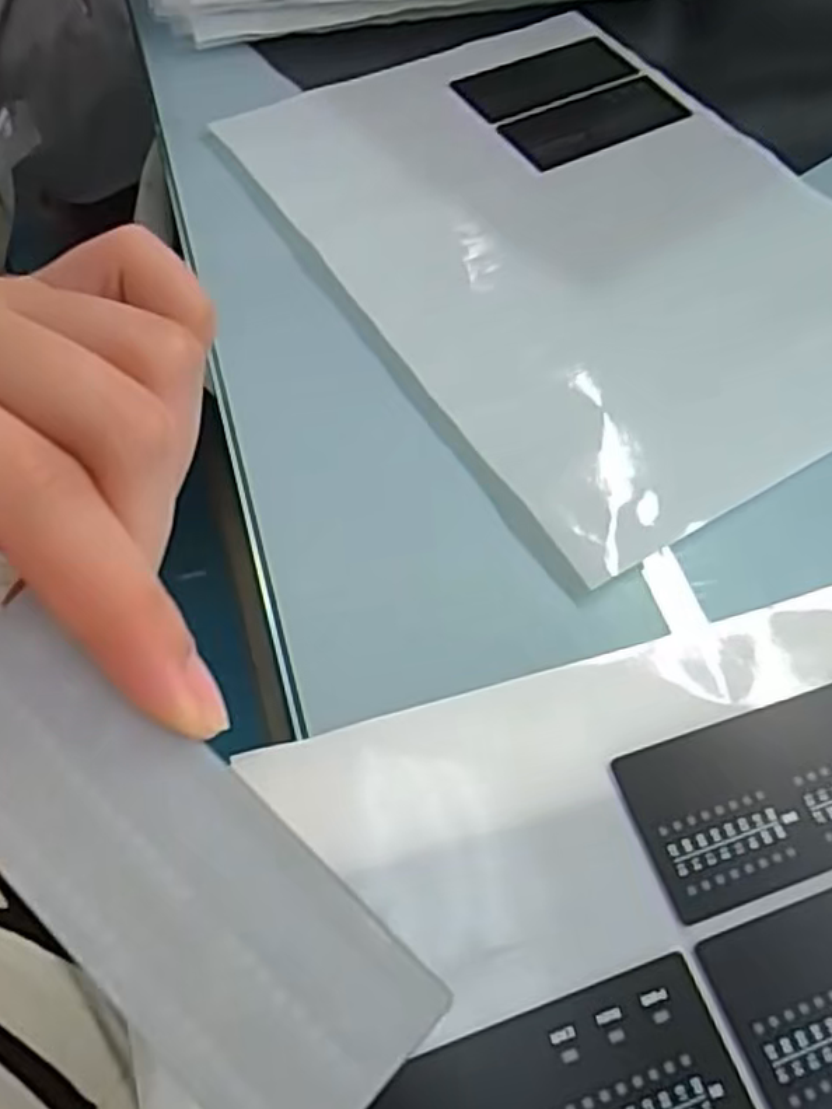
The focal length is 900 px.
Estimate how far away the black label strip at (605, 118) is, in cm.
43.1
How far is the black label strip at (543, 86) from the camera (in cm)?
44.8
